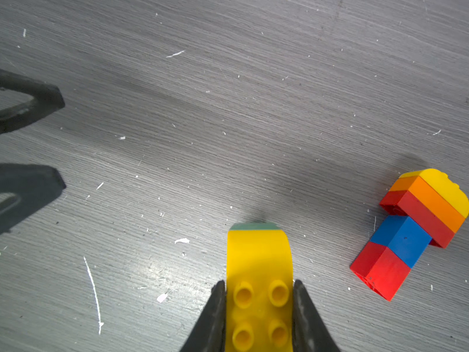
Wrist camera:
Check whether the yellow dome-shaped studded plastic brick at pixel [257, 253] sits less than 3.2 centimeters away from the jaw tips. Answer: Yes.
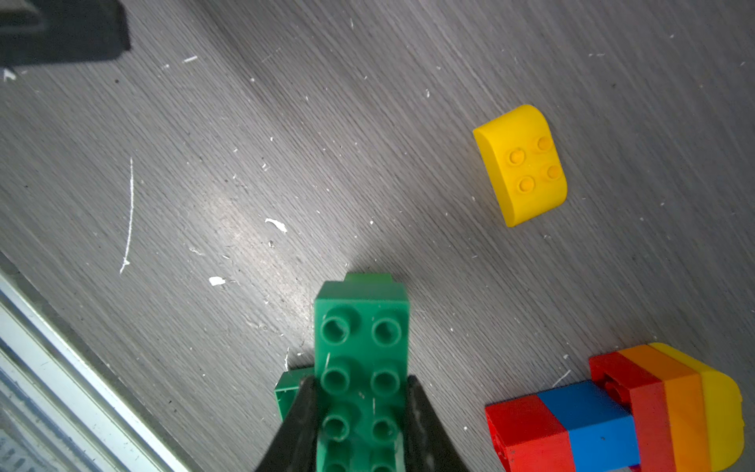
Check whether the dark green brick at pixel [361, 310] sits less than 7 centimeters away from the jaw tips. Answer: Yes.
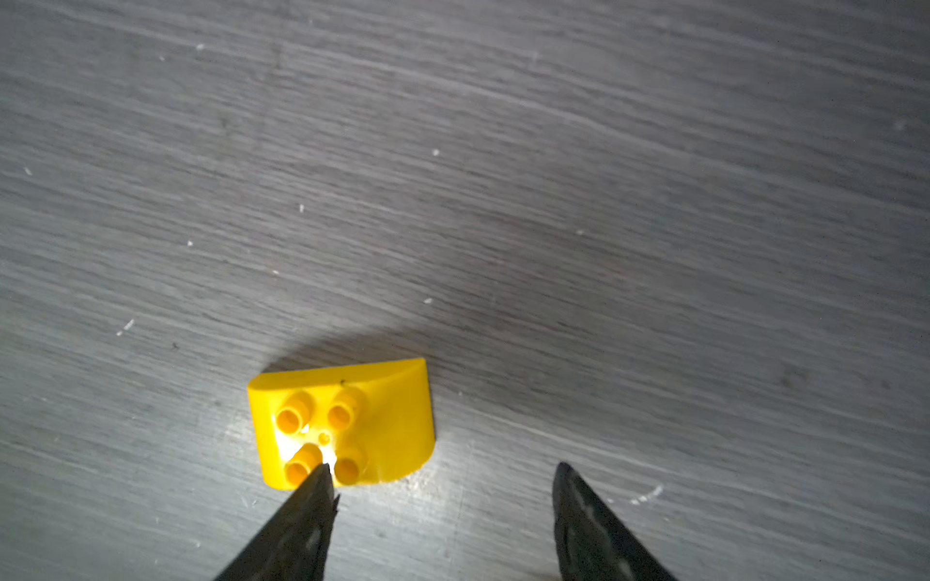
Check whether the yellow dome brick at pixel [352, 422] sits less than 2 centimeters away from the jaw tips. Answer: No.
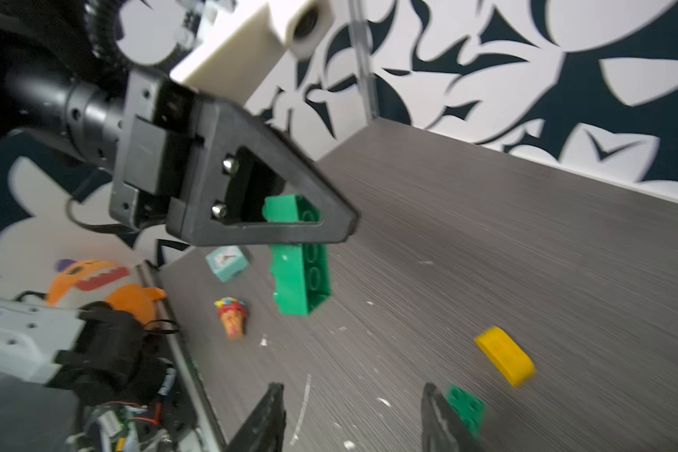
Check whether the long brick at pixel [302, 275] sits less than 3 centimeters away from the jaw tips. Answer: No.
